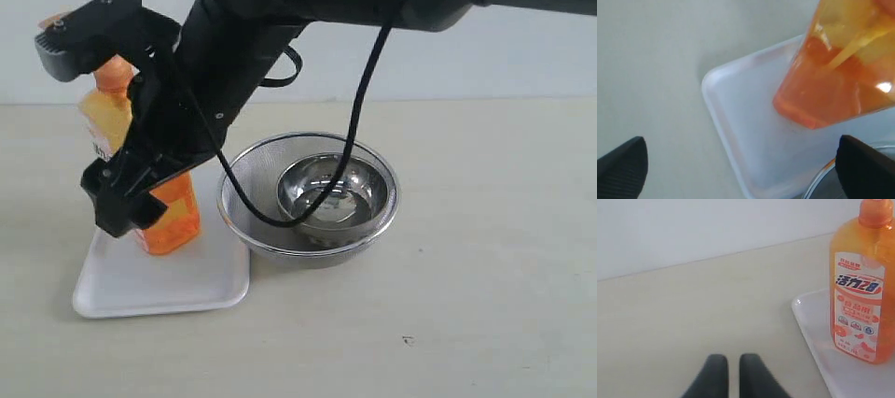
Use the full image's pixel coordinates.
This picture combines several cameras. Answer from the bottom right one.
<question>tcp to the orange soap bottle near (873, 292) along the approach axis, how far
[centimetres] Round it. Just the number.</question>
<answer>32</answer>
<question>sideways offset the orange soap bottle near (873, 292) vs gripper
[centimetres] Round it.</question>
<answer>16 right</answer>
